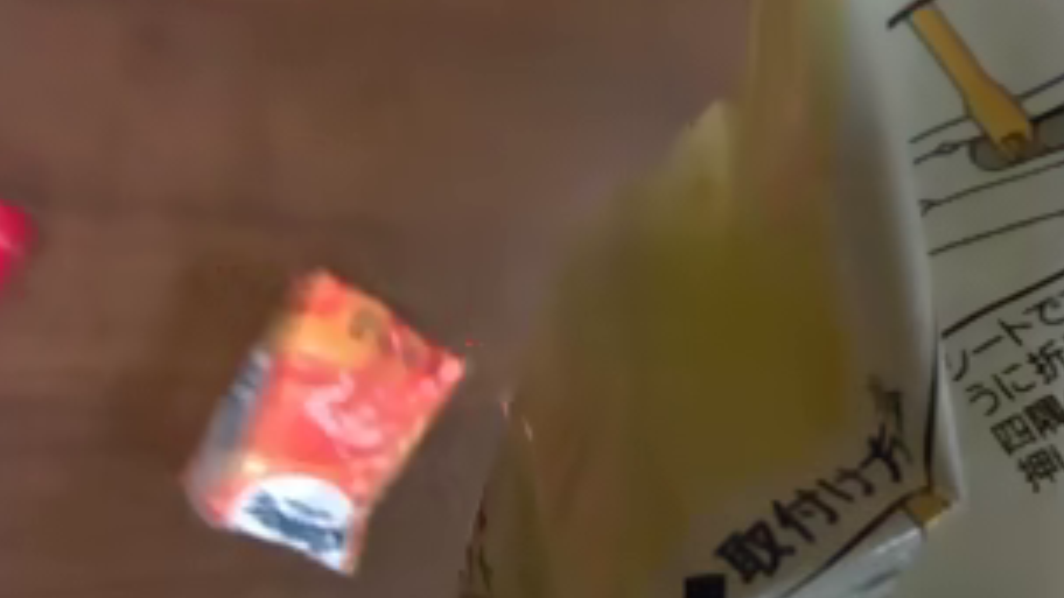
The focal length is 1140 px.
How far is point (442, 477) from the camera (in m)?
0.367
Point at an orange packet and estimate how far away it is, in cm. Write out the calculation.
Location: (344, 382)
Opposite edges: (259, 537), (388, 304)
Span in the image = sqrt((388 - 259)**2 + (537 - 304)**2) = 266 px
Real span ~ 7.2 cm
Distance from the camera = focal length * real span / span in the image = 1140 * 7.2 / 266 = 30.9 cm
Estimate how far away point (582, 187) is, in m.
0.376
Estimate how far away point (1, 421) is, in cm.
29.1
